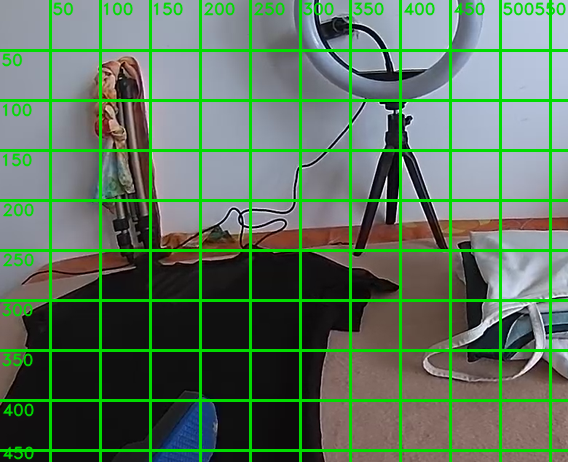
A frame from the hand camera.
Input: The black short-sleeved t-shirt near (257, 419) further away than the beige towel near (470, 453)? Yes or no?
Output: Yes
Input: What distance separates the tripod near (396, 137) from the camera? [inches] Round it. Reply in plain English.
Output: The depth is 24 inches.
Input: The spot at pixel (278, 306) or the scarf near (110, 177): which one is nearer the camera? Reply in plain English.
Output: Looks like the spot at pixel (278, 306).
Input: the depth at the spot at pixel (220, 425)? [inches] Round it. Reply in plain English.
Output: It's roughly 14 inches from the lens.
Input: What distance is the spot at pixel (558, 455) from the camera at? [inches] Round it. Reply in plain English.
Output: The camera is 10 inches from the spot at pixel (558, 455).
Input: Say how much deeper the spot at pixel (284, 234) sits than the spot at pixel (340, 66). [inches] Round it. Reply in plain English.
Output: The spot at pixel (284, 234) sits 7 inches further back.
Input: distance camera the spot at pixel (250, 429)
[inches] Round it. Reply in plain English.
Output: Roughly 14 inches from the viewpoint.
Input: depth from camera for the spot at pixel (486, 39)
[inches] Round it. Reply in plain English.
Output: 24 inches or so.
